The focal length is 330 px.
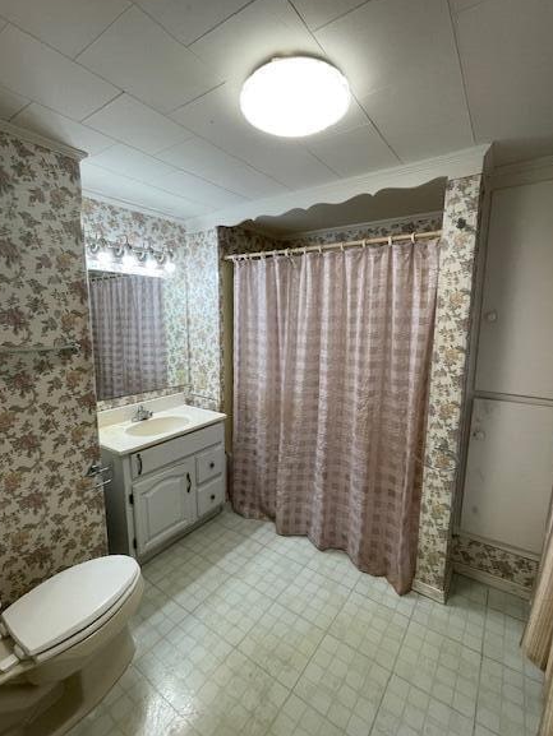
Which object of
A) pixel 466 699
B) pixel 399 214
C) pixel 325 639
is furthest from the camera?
pixel 399 214

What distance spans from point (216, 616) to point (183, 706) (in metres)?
0.39

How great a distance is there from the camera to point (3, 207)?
131 cm

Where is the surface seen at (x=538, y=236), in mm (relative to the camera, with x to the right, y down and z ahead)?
(1277, -639, 1575)

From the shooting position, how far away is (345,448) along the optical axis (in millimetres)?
2018

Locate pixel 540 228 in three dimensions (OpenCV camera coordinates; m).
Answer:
(1.28, -0.67, 1.56)

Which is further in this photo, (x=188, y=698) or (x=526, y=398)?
(x=526, y=398)

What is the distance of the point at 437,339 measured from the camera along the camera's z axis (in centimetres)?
160

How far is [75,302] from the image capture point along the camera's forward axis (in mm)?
1523

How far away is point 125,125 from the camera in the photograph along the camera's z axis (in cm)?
129

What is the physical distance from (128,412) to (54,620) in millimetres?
1262

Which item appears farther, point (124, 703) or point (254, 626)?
point (254, 626)

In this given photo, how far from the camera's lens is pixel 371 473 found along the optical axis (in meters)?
1.89

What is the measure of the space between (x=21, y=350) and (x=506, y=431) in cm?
231

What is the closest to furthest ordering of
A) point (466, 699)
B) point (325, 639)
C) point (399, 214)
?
point (466, 699)
point (325, 639)
point (399, 214)

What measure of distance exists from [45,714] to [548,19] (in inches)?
106

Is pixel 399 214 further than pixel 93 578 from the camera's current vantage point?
Yes

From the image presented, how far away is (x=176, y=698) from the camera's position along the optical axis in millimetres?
1325

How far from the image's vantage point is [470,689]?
4.37ft

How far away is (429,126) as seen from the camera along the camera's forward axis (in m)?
1.26

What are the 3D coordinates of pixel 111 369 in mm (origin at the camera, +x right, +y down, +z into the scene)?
(-1071, 10, 2197)

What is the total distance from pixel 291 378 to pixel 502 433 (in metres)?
1.22

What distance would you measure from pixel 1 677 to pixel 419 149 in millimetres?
2484
